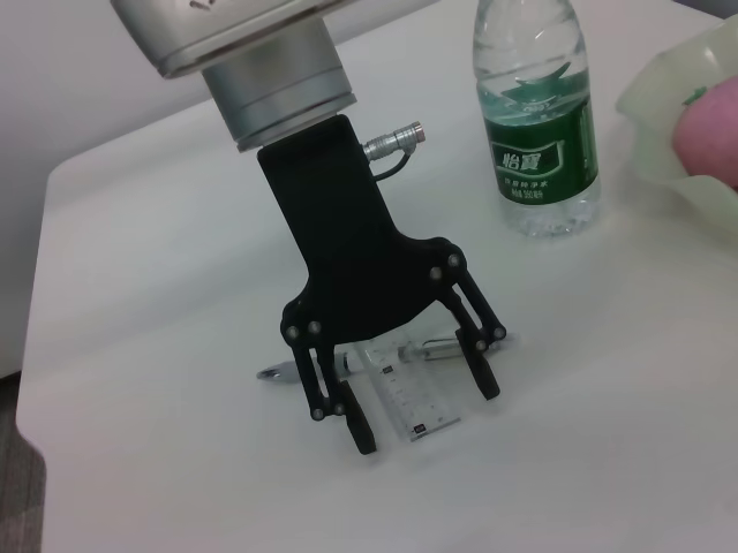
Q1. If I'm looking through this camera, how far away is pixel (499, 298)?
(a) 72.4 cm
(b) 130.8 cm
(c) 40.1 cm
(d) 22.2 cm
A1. c

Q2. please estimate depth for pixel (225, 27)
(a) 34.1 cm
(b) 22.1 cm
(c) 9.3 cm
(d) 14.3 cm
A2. b

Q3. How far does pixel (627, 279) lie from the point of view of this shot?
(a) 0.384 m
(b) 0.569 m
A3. a

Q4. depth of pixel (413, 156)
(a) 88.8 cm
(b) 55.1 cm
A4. b

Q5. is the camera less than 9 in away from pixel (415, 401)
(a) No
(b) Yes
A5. a

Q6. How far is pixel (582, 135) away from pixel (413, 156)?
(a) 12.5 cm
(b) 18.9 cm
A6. b

